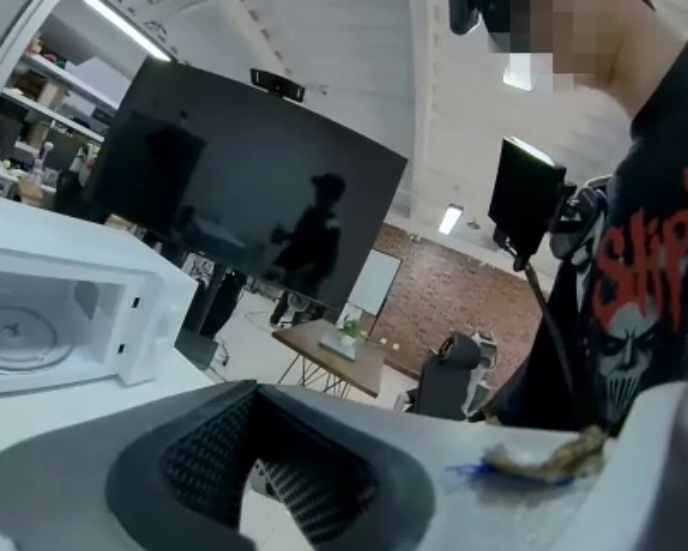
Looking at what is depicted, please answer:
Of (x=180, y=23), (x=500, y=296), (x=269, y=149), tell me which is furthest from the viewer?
(x=500, y=296)

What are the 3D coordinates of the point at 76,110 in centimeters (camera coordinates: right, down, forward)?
(-323.5, -207.3, 172.1)

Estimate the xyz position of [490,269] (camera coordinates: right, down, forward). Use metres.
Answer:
(2.648, -0.075, 4.568)

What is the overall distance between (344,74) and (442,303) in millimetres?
3958

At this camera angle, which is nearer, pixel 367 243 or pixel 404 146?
pixel 367 243

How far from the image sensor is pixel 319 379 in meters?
2.695

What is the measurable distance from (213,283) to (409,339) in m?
4.282

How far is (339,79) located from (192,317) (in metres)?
2.551

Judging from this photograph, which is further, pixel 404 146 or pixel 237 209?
pixel 404 146

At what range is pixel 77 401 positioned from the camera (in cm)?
27.9

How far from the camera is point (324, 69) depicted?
82.55 inches

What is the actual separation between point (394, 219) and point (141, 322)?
4.940 meters

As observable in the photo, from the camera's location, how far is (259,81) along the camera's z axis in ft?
3.027

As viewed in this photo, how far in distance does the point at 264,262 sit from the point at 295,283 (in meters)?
0.150

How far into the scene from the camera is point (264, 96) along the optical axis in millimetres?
847

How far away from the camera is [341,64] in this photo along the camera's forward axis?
1.973m

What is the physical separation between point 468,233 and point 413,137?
240.3 centimetres

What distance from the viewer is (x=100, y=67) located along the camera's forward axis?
1.801 metres

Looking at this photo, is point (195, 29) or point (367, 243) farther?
point (195, 29)

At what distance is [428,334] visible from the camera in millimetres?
4716

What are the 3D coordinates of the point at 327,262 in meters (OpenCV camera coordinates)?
(-0.064, -0.052, 1.042)

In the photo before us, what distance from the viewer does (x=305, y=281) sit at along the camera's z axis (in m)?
1.034

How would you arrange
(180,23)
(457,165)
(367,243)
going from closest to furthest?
(367,243) → (180,23) → (457,165)
